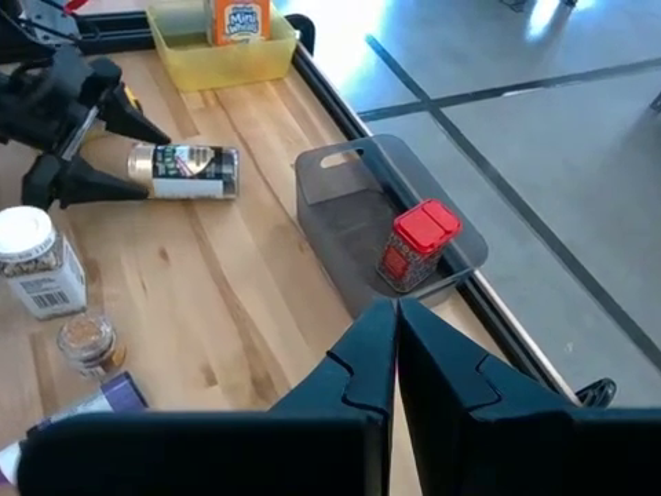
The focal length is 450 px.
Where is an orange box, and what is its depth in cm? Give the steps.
Location: (245, 22)
Endpoints: (210, 22), (269, 22)
Size in the image = 269 - 210 = 59 px
Physical size ≈ 7.9 cm
Distance from the camera = focal length · physical size / size in the image = 450 · 7.9 / 59 = 60.3 cm
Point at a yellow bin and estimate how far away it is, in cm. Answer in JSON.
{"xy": [205, 68], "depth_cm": 60.2}
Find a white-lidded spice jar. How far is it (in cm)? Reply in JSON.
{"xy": [30, 250], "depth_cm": 32.7}
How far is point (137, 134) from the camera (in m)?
0.50
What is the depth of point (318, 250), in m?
0.48
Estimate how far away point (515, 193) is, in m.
1.97
